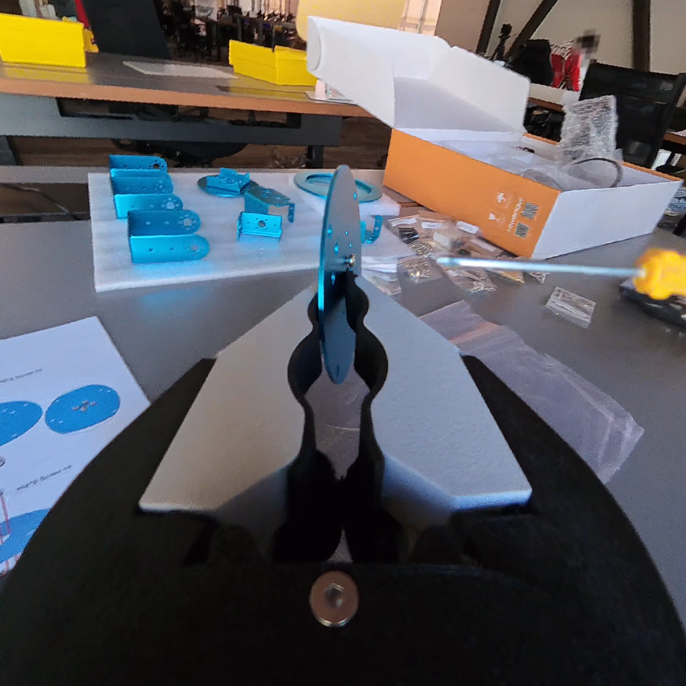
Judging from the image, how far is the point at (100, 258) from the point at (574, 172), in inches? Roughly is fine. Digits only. 24
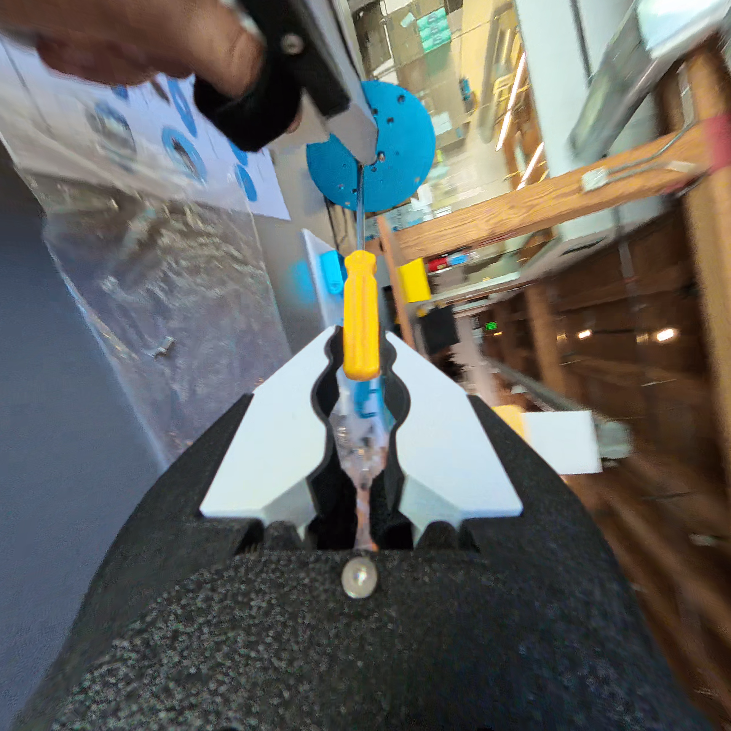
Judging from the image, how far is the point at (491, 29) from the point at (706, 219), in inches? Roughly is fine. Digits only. 138
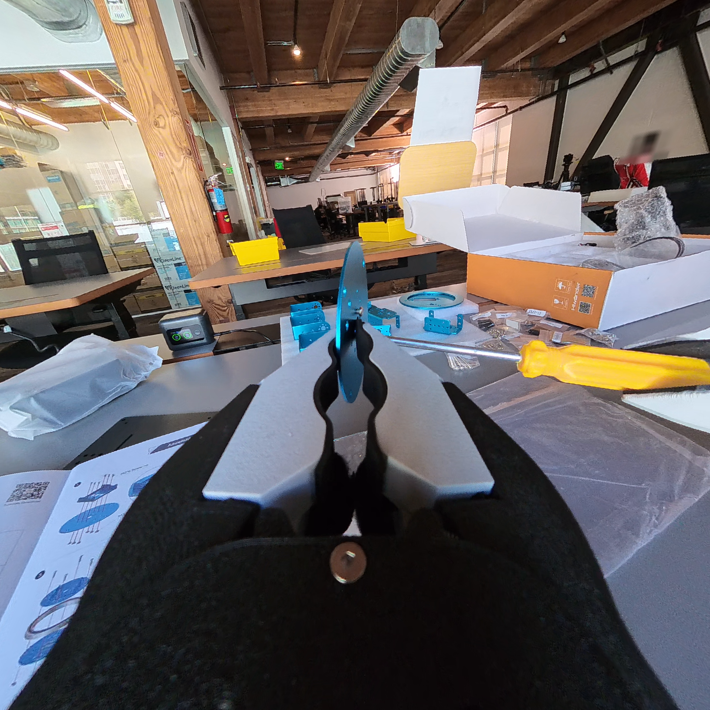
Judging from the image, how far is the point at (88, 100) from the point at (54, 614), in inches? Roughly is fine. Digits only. 185
